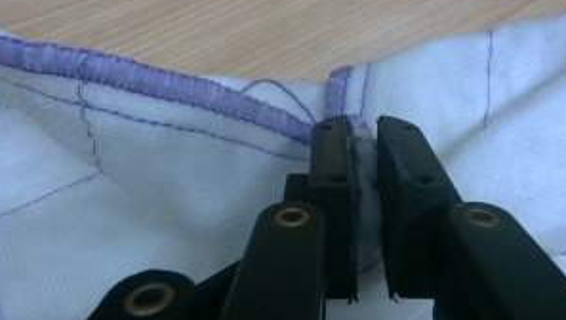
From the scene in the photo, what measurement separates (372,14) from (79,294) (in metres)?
0.12

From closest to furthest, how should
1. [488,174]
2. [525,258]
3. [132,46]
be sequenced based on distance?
[525,258]
[488,174]
[132,46]

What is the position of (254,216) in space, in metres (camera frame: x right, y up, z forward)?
(-0.006, -0.013, 0.101)

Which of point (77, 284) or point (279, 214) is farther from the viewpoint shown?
point (77, 284)

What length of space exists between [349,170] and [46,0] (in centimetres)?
13.3

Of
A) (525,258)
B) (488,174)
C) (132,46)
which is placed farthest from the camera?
(132,46)

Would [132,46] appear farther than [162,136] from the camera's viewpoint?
Yes

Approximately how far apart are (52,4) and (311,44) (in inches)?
3.64

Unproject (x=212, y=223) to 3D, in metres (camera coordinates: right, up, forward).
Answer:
(-0.016, -0.015, 0.100)

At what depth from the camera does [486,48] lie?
114 mm

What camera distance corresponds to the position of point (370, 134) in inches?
4.12

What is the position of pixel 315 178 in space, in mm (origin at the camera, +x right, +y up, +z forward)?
(6, -3, 78)

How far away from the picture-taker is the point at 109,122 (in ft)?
0.34

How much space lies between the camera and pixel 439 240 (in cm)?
7.2

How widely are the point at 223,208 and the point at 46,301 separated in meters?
0.04

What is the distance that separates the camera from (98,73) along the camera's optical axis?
4.15 inches

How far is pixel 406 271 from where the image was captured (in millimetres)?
77

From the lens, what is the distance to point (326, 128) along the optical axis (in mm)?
96

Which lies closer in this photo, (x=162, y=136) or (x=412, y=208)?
(x=412, y=208)

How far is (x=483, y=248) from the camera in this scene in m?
0.06

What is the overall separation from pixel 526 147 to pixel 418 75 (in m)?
0.03

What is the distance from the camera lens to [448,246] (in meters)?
0.07
